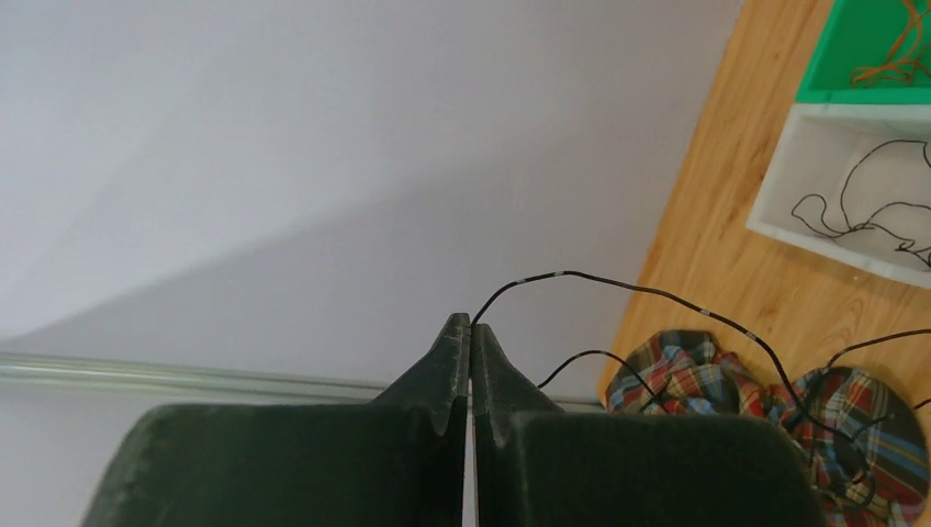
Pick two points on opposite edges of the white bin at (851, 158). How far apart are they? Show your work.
True size: about 12.9 cm
Opposite edges: (838, 259), (840, 106)
Size in pixels = sqrt((840 - 838)^2 + (259 - 106)^2) = 153 px
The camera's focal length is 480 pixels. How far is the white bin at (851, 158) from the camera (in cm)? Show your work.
Distance from the camera = focal length * true size / size in pixels = 480 * 12.9 / 153 = 40.5 cm
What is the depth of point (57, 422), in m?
0.561
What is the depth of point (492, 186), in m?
0.655
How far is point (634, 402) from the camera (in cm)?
60.7
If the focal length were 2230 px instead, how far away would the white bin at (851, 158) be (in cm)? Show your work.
Distance from the camera = focal length * true size / size in pixels = 2230 * 12.9 / 153 = 188.0 cm
